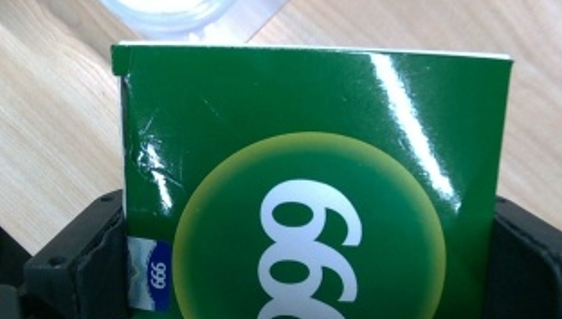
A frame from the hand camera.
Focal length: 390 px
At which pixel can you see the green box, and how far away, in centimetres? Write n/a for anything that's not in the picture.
<312, 236>, 7.7 cm

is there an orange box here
no

